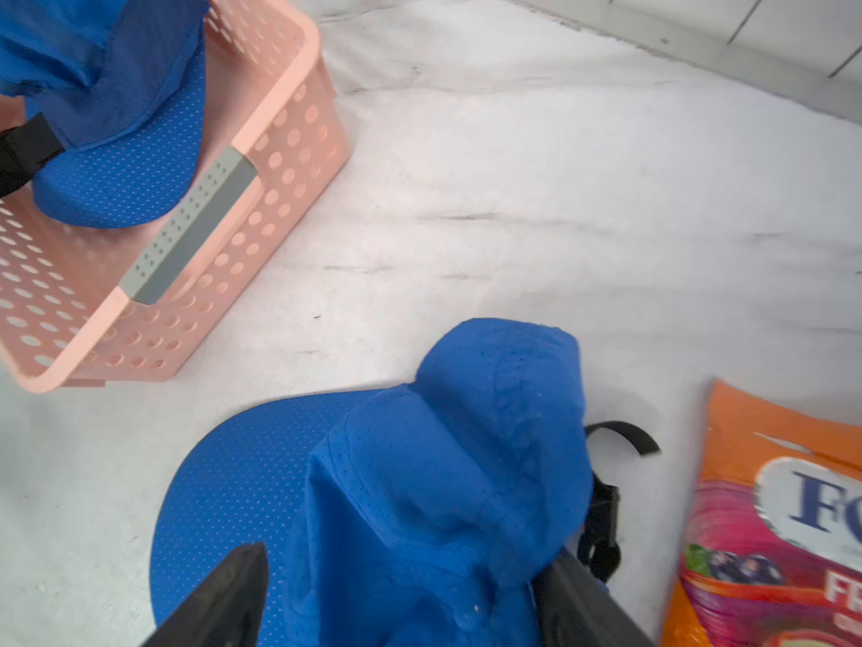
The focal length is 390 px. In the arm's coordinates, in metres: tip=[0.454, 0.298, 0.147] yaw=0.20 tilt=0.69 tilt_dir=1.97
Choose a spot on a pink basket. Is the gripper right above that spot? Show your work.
Pink basket: pixel (33, 273)
Spot straight below the gripper: (437, 492)
Gap right in the picture: about -0.258 m
Gap up in the picture: about 0.123 m
Picture right, in the arm's axes = (cos(yaw), sin(yaw)) = (cos(0.20), sin(0.20)) = (0.980, 0.199)
Picture up, in the arm's axes = (-sin(yaw), cos(yaw)) = (-0.199, 0.980)
Move = gap right * picture right + gap up * picture up = -0.258 * (0.980, 0.199) + 0.123 * (-0.199, 0.980) = (-0.277, 0.069) m
Goal = tip + move = (0.454, 0.298) + (-0.277, 0.069) = (0.177, 0.367) m
Length of the move = sqrt((-0.277)^2 + 0.069^2) = 0.285 m
Lined up (within 0.02 m)? 0.285 >= 0.02, so no
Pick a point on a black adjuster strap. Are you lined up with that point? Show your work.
Black adjuster strap: pixel (599, 550)
Spot straight below the gripper: (437, 492)
Gap right in the picture: about 0.081 m
Gap up in the picture: about -0.023 m
Picture right, in the arm's axes = (cos(yaw), sin(yaw)) = (cos(0.20), sin(0.20)) = (0.980, 0.199)
Picture up, in the arm's axes = (-sin(yaw), cos(yaw)) = (-0.199, 0.980)
Move = gap right * picture right + gap up * picture up = 0.081 * (0.980, 0.199) + (-0.023) * (-0.199, 0.980) = (0.084, -0.006) m
Goal = tip + move = (0.454, 0.298) + (0.084, -0.006) = (0.538, 0.292) m
Length of the move = sqrt(0.084^2 + (-0.006)^2) = 0.084 m
Lined up (within 0.02 m)? 0.084 >= 0.02, so no
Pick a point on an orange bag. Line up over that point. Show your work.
Orange bag: pixel (821, 591)
Spot straight below the gripper: (437, 492)
Gap right in the picture: about 0.157 m
Gap up in the picture: about -0.027 m
Picture right, in the arm's axes = (cos(yaw), sin(yaw)) = (cos(0.20), sin(0.20)) = (0.980, 0.199)
Picture up, in the arm's axes = (-sin(yaw), cos(yaw)) = (-0.199, 0.980)
Move = gap right * picture right + gap up * picture up = 0.157 * (0.980, 0.199) + (-0.027) * (-0.199, 0.980) = (0.159, 0.005) m
Goal = tip + move = (0.454, 0.298) + (0.159, 0.005) = (0.613, 0.303) m
Length of the move = sqrt(0.159^2 + 0.005^2) = 0.159 m
Lined up before moving (within 0.02 m)? 0.159 >= 0.02, so no
